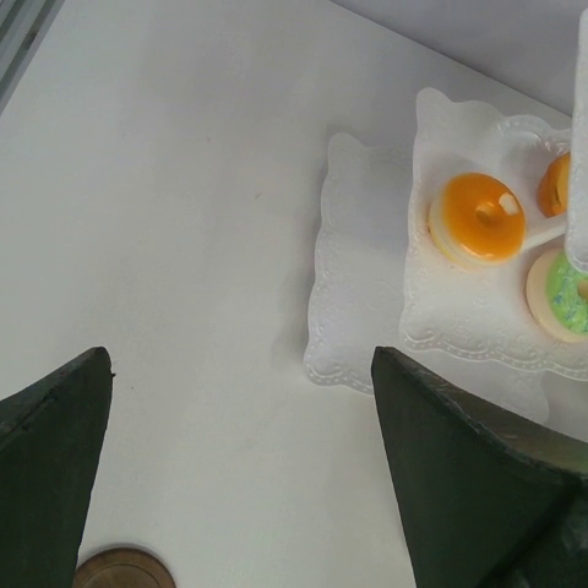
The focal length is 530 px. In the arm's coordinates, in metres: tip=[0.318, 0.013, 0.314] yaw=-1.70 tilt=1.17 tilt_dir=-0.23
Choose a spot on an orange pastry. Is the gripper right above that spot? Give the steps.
Orange pastry: pixel (553, 190)
Going straight down, the gripper lands at: (164, 414)
Offset right in the image ~ 0.260 m
Offset up in the image ~ 0.151 m
Image right, in the arm's axes = (cos(yaw), sin(yaw)) = (cos(-1.70), sin(-1.70)) = (-0.129, -0.992)
Image up, in the arm's axes = (-sin(yaw), cos(yaw)) = (0.992, -0.129)
Move = offset right * image right + offset up * image up = 0.260 * (-0.129, -0.992) + 0.151 * (0.992, -0.129) = (0.116, -0.277) m
Target = tip + move = (0.318, 0.013) + (0.116, -0.277) = (0.434, -0.264) m
Distance to move = sqrt(0.116**2 + (-0.277)**2) = 0.300 m
Lined up (within 0.02 m)? 0.300 >= 0.02, so no
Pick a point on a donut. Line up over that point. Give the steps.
Donut: pixel (575, 299)
Going straight down, the gripper lands at: (164, 414)
Offset right in the image ~ 0.267 m
Offset up in the image ~ 0.071 m
Image right, in the arm's axes = (cos(yaw), sin(yaw)) = (cos(-1.70), sin(-1.70)) = (-0.129, -0.992)
Image up, in the arm's axes = (-sin(yaw), cos(yaw)) = (0.992, -0.129)
Move = offset right * image right + offset up * image up = 0.267 * (-0.129, -0.992) + 0.071 * (0.992, -0.129) = (0.036, -0.274) m
Target = tip + move = (0.318, 0.013) + (0.036, -0.274) = (0.354, -0.261) m
Distance to move = sqrt(0.036**2 + (-0.274)**2) = 0.276 m
Lined up to begin with (within 0.02 m)? 0.276 >= 0.02, so no
